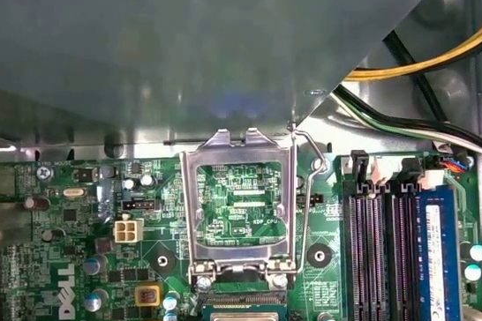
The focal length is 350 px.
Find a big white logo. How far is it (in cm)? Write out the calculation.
Location: (67, 312)
Endpoints: (66, 268), (66, 319)
Apparent span = 319 − 268 = 51 px
Actual span ≈ 2.4 cm
Depth = focal length × actual span / apparent span = 350 × 2.4 / 51 = 16.5 cm
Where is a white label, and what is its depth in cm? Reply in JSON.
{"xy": [432, 210], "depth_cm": 14.9}
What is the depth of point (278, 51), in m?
0.075
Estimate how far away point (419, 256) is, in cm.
16.0
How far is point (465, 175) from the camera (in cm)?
17.1
